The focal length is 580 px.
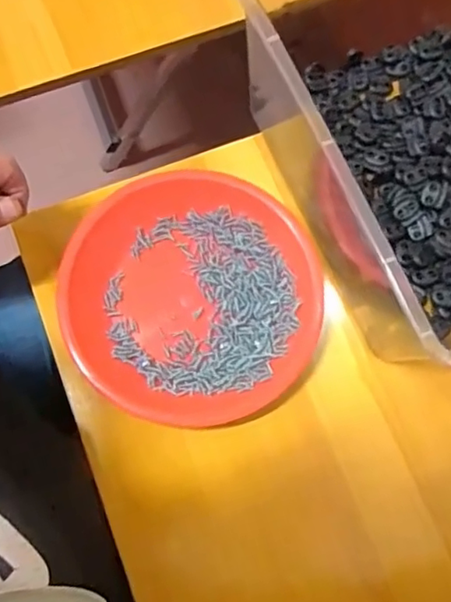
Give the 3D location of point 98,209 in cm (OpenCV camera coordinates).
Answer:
(-10.2, -7.3, 45.7)

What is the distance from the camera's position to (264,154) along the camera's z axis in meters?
0.512

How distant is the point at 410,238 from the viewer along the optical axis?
18.38 inches

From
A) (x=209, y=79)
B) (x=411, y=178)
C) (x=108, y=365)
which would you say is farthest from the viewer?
(x=209, y=79)

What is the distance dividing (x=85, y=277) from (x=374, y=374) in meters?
0.237

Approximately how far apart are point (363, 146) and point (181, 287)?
19.4 cm

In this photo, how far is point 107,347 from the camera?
0.440m

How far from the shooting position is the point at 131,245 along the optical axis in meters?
0.464

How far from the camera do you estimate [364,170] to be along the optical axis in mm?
486

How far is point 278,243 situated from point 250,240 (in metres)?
0.023

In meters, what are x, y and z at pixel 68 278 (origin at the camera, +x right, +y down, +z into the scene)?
(-0.125, -0.018, 0.453)

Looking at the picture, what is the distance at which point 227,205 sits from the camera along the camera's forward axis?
0.468 metres

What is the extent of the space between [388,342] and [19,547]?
0.306m

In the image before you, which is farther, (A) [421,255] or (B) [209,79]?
(B) [209,79]

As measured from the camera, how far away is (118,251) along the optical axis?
1.509 feet

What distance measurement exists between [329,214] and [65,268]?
0.218 meters

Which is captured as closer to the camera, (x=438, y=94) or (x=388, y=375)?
(x=388, y=375)

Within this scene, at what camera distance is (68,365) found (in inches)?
17.19

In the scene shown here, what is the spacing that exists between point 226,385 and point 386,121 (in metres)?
0.265

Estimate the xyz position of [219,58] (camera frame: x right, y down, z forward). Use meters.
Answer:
(-0.010, -0.347, 0.825)

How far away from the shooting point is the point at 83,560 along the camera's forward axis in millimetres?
321

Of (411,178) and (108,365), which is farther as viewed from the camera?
(411,178)

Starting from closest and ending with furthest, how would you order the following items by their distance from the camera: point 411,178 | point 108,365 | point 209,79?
point 108,365, point 411,178, point 209,79
